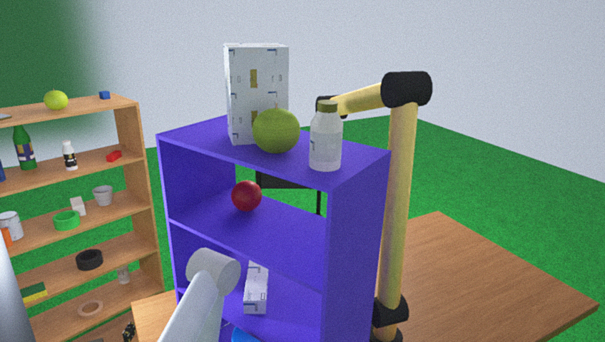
Input: Distance of the spot at <394, 271> from the lens in cm? Round it. Leave out the unit.
Output: 89
Input: How far is the box located at <255, 289> from where the picture was taken in cm? Round it. Leave out the unit.
Output: 84
Input: Estimate depth: the bottle located at <326, 137>. (in cm) Round it. Leave out the unit.
Output: 59
Input: Tell me by how much the spot at <286, 184> is farther from the camera than the spot at <412, 160>. (in cm) Round it. Leave out the unit.
Output: 167
Input: What's the z-distance of the ball located at <246, 195> from the camera in cm? Round it. Leave out the unit.
Output: 82
Input: Distance of the spot at <281, 308> from camera < 50 centimeters?
Output: nope
Input: Report the point-to-point distance between the ball located at <246, 195> and the bottle located at <326, 137>. (in cm) Round it. Leave out the unit.
Output: 29
Input: How far is it from the spot at <394, 271> over to the box located at <255, 289> in cm? Round it. Leave out the unit.
Output: 31
